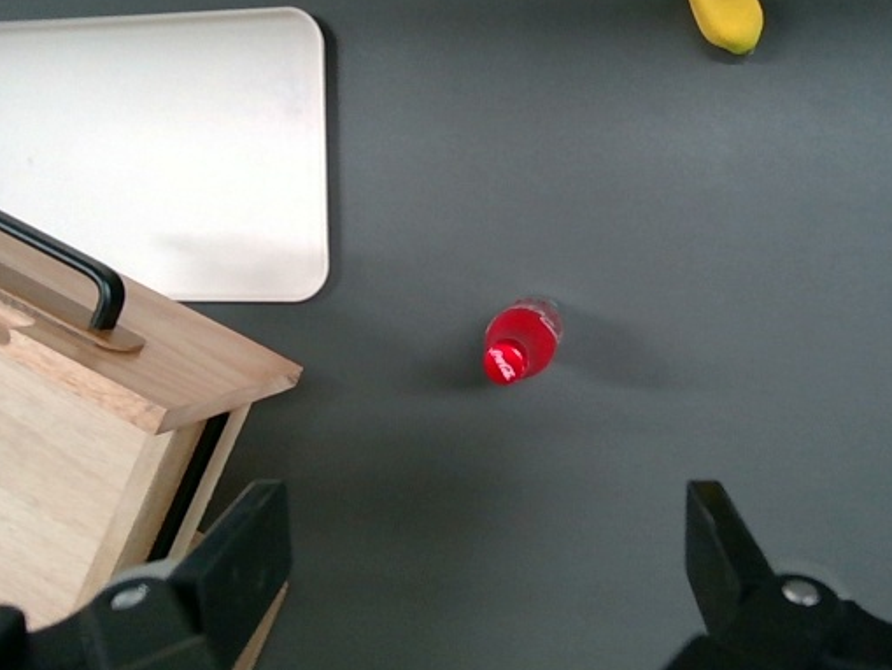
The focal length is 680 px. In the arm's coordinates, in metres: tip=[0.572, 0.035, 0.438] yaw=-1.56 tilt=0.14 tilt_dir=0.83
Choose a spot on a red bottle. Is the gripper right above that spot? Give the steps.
Red bottle: at (519, 344)
Going straight down, the gripper lands at: (568, 304)
Error right in the image ≈ -0.024 m
Error up in the image ≈ -0.009 m
Image right, in the arm's axes = (cos(yaw), sin(yaw)) = (cos(-1.56), sin(-1.56)) = (0.011, -1.000)
Image up, in the arm's axes = (-sin(yaw), cos(yaw)) = (1.000, 0.011)
Move = error right × image right + error up × image up = -0.024 × (0.011, -1.000) + (-0.009) × (1.000, 0.011) = (-0.009, 0.024) m
Target = tip + move = (0.572, 0.035) + (-0.009, 0.024) = (0.563, 0.059) m
Distance to move = √((-0.009)² + 0.024²) = 0.026 m
Lined up (within 0.02 m)? 0.026 ≥ 0.02, so no
